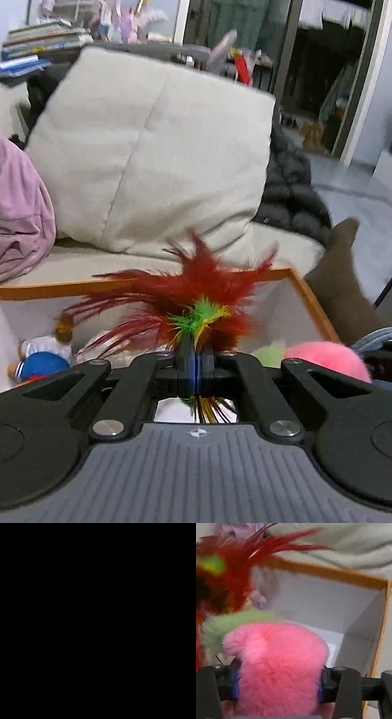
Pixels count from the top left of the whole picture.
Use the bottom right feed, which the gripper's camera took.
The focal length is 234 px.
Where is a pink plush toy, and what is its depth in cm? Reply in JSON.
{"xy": [279, 666], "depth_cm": 10.2}
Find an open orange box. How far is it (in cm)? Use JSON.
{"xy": [384, 616], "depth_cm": 20.4}
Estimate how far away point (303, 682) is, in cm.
9.9
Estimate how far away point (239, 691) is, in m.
0.096
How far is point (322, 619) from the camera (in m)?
0.313
